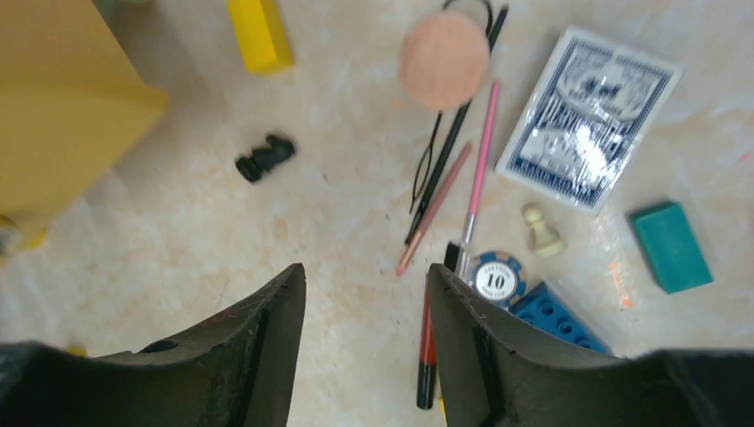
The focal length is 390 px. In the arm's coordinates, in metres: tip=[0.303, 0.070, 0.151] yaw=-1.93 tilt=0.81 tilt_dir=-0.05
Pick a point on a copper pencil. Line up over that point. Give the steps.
Copper pencil: at (436, 210)
Spot straight below the gripper: (425, 225)
Error right in the image ≈ 0.007 m
Error up in the image ≈ 0.011 m
Image right, in the arm's axes = (cos(yaw), sin(yaw)) = (cos(-1.93), sin(-1.93)) = (-0.352, -0.936)
Image up, in the arm's axes = (-sin(yaw), cos(yaw)) = (0.936, -0.352)
Move = error right × image right + error up × image up = 0.007 × (-0.352, -0.936) + 0.011 × (0.936, -0.352) = (0.008, -0.010) m
Goal = tip + move = (0.303, 0.070) + (0.008, -0.010) = (0.311, 0.060) m
Length of the move = √(0.008² + (-0.010)²) = 0.013 m
Lined up already (within 0.02 m)? 0.013 < 0.02, so yes
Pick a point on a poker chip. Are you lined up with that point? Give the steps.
Poker chip: at (497, 277)
Spot straight below the gripper: (425, 225)
Error right in the image ≈ 0.051 m
Error up in the image ≈ -0.033 m
Image right, in the arm's axes = (cos(yaw), sin(yaw)) = (cos(-1.93), sin(-1.93)) = (-0.352, -0.936)
Image up, in the arm's axes = (-sin(yaw), cos(yaw)) = (0.936, -0.352)
Move = error right × image right + error up × image up = 0.051 × (-0.352, -0.936) + (-0.033) × (0.936, -0.352) = (-0.049, -0.036) m
Goal = tip + move = (0.303, 0.070) + (-0.049, -0.036) = (0.254, 0.034) m
Length of the move = √((-0.049)² + (-0.036)²) = 0.061 m
Lined up (within 0.02 m)? 0.061 ≥ 0.02, so no
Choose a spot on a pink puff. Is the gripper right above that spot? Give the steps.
Pink puff: at (445, 47)
Spot straight below the gripper: (425, 225)
Error right in the image ≈ 0.013 m
Error up in the image ≈ 0.117 m
Image right, in the arm's axes = (cos(yaw), sin(yaw)) = (cos(-1.93), sin(-1.93)) = (-0.352, -0.936)
Image up, in the arm's axes = (-sin(yaw), cos(yaw)) = (0.936, -0.352)
Move = error right × image right + error up × image up = 0.013 × (-0.352, -0.936) + 0.117 × (0.936, -0.352) = (0.105, -0.053) m
Goal = tip + move = (0.303, 0.070) + (0.105, -0.053) = (0.408, 0.017) m
Length of the move = √(0.105² + (-0.053)²) = 0.118 m
Lined up (within 0.02 m)? 0.118 ≥ 0.02, so no
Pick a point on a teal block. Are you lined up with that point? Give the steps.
Teal block: at (671, 246)
Spot straight below the gripper: (425, 225)
Error right in the image ≈ 0.148 m
Error up in the image ≈ -0.004 m
Image right, in the arm's axes = (cos(yaw), sin(yaw)) = (cos(-1.93), sin(-1.93)) = (-0.352, -0.936)
Image up, in the arm's axes = (-sin(yaw), cos(yaw)) = (0.936, -0.352)
Move = error right × image right + error up × image up = 0.148 × (-0.352, -0.936) + (-0.004) × (0.936, -0.352) = (-0.056, -0.137) m
Goal = tip + move = (0.303, 0.070) + (-0.056, -0.137) = (0.247, -0.067) m
Length of the move = √((-0.056)² + (-0.137)²) = 0.148 m
Lined up (within 0.02 m)? 0.148 ≥ 0.02, so no
